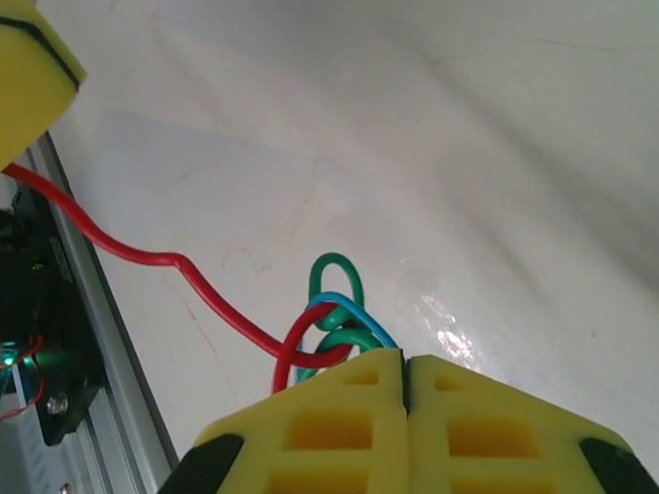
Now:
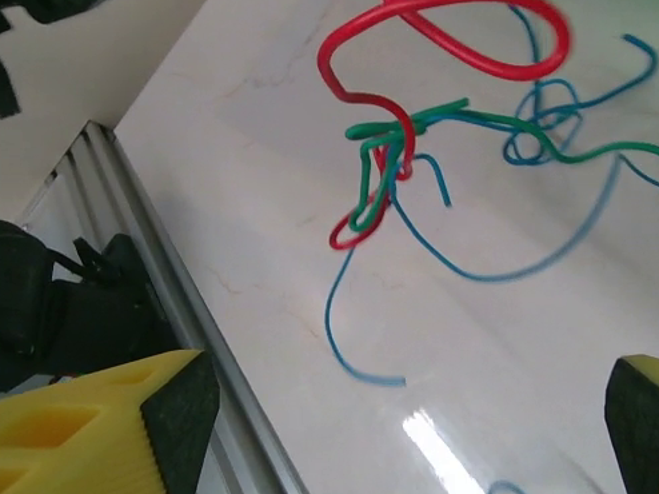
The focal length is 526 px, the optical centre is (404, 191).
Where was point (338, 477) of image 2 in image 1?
hidden
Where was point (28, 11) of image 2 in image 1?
moved
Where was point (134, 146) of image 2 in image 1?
hidden
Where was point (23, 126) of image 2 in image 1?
out of view
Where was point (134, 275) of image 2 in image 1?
[38, 228]
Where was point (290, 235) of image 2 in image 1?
[166, 192]
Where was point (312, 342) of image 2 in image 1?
[188, 322]
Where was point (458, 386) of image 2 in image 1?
hidden
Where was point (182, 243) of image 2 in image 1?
[78, 192]
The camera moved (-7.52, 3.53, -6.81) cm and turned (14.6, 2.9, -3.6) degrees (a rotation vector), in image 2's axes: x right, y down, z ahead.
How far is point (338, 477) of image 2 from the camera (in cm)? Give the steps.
Match in image 1: hidden, so can't triangulate
Depth ~ 26.0 cm
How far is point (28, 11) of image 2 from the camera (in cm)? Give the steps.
Match in image 1: it moved, so can't triangulate
Depth ~ 12.7 cm
